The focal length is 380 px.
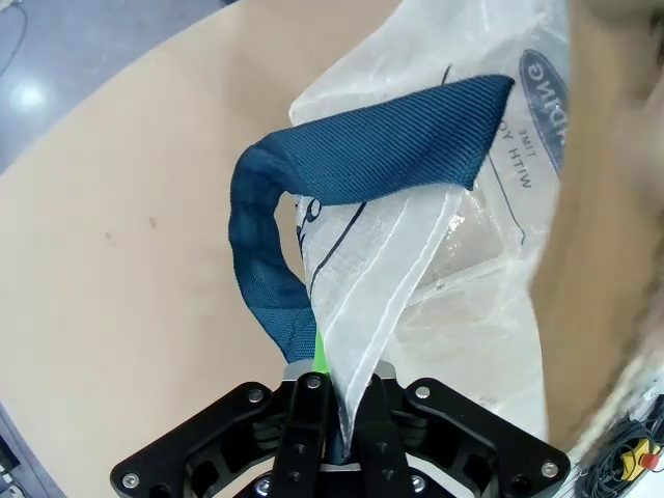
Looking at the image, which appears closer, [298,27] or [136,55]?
[298,27]

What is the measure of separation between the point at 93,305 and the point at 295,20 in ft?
1.344

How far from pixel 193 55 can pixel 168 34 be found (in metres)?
1.249

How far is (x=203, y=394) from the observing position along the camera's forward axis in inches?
15.01

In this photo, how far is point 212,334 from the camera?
38.2 centimetres

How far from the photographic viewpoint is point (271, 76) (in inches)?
15.27

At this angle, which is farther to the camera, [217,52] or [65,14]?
[65,14]

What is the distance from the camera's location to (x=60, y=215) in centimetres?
37.0

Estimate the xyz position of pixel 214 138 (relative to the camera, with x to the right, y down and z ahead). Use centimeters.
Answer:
(-12.7, -12.6, 38.4)

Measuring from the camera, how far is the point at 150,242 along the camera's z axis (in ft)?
1.243

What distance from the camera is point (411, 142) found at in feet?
0.365

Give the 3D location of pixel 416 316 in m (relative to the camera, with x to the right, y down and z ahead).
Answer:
(0.089, 0.065, 0.385)

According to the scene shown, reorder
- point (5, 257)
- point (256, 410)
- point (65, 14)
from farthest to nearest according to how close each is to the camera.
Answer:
point (65, 14) > point (5, 257) > point (256, 410)

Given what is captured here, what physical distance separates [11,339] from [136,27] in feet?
4.920

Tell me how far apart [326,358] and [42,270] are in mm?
433

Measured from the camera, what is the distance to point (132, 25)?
50.41 inches

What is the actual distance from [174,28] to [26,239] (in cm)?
134.5

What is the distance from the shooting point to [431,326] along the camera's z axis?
0.382m

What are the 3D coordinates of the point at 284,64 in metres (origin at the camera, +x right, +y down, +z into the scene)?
(-0.053, -0.215, 0.389)

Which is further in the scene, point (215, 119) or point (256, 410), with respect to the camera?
point (215, 119)

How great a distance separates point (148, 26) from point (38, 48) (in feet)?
2.130

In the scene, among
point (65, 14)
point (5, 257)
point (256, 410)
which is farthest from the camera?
point (65, 14)

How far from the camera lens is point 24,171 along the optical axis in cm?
36.5
